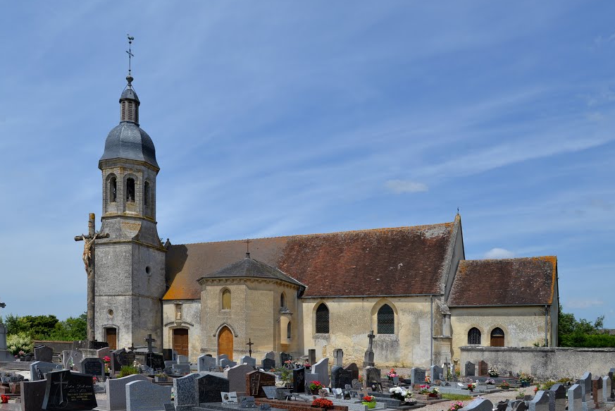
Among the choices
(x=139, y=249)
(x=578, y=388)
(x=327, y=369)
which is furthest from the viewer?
(x=139, y=249)

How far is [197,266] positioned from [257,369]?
1986 centimetres

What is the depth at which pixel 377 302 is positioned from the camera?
104 ft

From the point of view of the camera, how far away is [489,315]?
29.6m

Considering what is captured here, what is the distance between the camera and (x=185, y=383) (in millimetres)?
15373

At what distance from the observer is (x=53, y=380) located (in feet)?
44.3

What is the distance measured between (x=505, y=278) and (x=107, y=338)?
859 inches

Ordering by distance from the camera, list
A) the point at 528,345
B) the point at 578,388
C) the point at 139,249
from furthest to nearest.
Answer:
the point at 139,249 > the point at 528,345 > the point at 578,388

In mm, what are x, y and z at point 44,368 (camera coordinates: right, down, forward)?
(-8383, 5196, 19486)

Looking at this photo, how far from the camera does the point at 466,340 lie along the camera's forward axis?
3015 cm

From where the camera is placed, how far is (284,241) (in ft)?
123

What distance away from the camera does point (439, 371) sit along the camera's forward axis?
24159mm

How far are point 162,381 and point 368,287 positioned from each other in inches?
535

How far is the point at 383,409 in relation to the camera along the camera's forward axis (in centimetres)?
1695

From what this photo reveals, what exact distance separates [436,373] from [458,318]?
7031mm

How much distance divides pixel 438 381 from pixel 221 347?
503 inches

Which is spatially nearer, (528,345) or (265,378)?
(265,378)

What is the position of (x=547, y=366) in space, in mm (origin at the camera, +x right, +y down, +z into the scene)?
(10210, 6881, 25947)

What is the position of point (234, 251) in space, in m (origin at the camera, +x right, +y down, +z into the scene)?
(-4.45, 2.79, 37.17)

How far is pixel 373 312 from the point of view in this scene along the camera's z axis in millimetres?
31699

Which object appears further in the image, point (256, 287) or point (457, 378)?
point (256, 287)

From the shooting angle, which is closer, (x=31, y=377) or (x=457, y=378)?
(x=31, y=377)

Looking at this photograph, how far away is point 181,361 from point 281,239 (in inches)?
453
